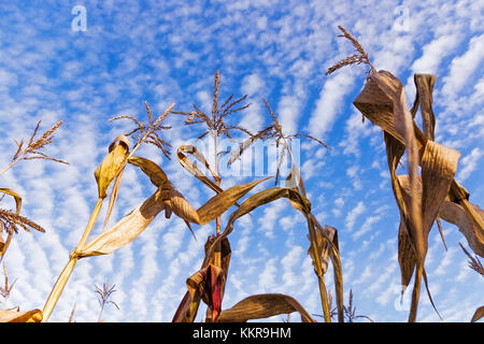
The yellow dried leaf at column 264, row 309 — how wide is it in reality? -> Around 0.06 m, I'd say.
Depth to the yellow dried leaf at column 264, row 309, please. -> Somewhere near 1.05 m.
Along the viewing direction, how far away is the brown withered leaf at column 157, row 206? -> That's 1.36 m.
